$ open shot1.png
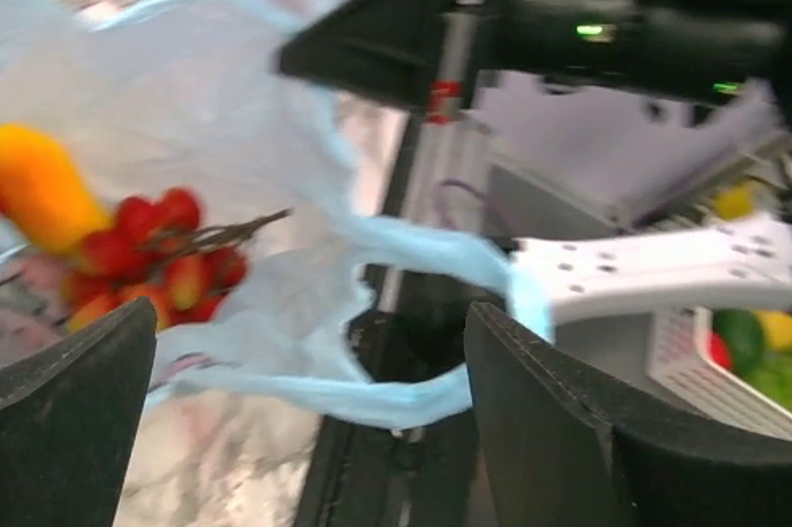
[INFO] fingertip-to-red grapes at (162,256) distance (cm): 34.7
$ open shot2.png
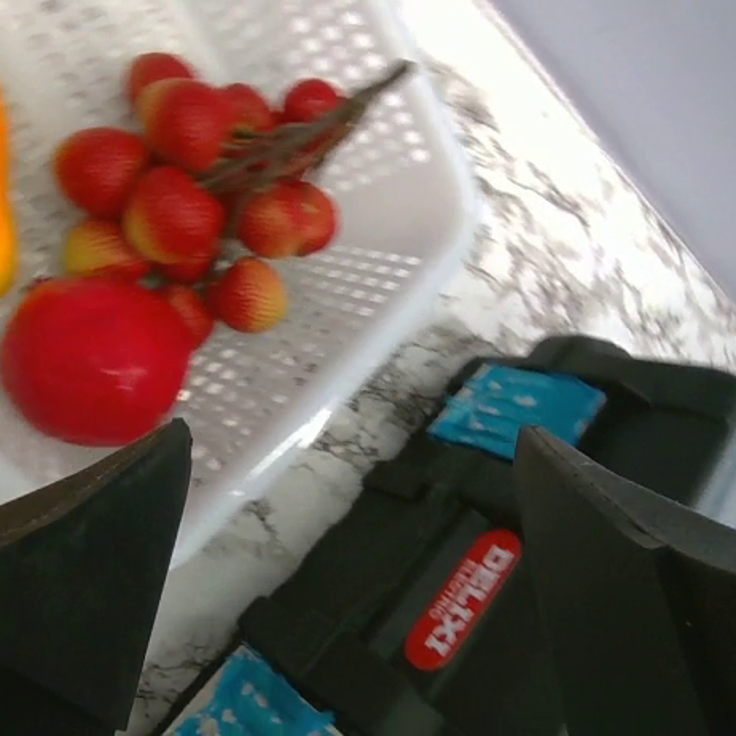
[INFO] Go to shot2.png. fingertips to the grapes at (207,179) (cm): 17.5
